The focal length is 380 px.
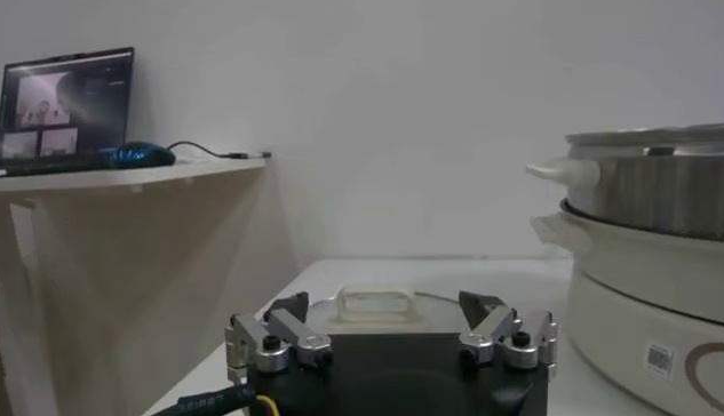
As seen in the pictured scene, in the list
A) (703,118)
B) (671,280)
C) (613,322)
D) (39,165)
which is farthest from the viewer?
(39,165)

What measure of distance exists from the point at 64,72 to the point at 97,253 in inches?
16.30

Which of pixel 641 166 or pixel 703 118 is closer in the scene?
pixel 641 166

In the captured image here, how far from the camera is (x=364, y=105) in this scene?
71.7cm

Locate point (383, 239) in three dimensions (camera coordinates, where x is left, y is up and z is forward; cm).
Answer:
(-4.3, -6.2, 74.5)

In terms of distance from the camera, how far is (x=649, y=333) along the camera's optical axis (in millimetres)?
277

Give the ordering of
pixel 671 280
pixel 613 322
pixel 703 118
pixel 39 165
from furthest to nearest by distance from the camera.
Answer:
pixel 39 165, pixel 703 118, pixel 613 322, pixel 671 280

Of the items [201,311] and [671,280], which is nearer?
[671,280]

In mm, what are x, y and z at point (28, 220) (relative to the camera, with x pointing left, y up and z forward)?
(838, -30, 940)

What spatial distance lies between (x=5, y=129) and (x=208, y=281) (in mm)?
567

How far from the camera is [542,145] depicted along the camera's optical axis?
25.85 inches

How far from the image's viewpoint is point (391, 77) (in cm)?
69.8

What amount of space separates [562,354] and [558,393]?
0.215 ft

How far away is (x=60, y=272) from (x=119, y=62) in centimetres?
55.2

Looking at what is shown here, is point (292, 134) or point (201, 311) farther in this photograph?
point (201, 311)

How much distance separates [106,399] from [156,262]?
0.429m

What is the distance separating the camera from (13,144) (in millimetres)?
831

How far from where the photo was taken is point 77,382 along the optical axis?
38.77 inches

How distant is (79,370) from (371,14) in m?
1.126

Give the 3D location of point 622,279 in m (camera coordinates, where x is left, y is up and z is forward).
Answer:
(-0.209, -0.057, 0.295)

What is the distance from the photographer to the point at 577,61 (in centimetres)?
62.4

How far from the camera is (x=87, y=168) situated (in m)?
0.631

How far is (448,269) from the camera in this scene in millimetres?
654
